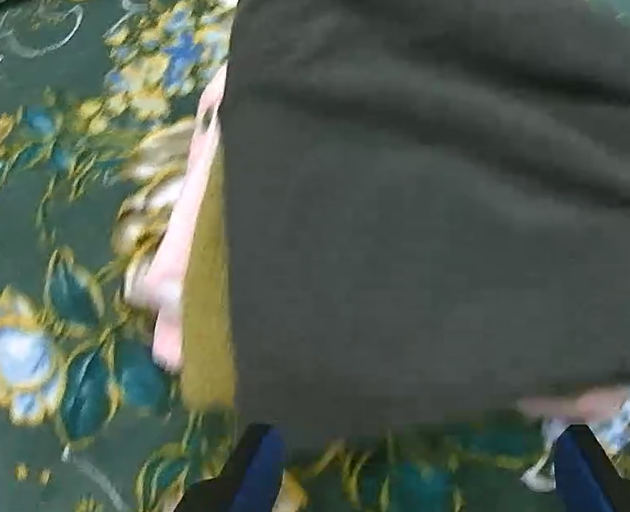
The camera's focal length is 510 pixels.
### Looking at this photo, is point (4, 256) or point (622, 266) farther from where the picture was taken? Reply in plain English.
I think point (4, 256).

### How far from the camera would you say point (252, 235) is? Reply in plain English.
Depth: 0.157 metres.

### How long would a straight line from point (4, 256) to point (150, 406) be? Reply in plain English.
My estimate is 0.148 metres.

### Which sits in front relative to the camera, point (129, 418) or point (299, 342)? Reply in plain English.
Looks like point (299, 342).

### Is distance camera to point (150, 406) smaller than 0.2 metres? (Y/N)
N

### Please determine how far apart point (622, 266) and point (299, 342) are. Reply in plain English.
Around 0.112 metres.

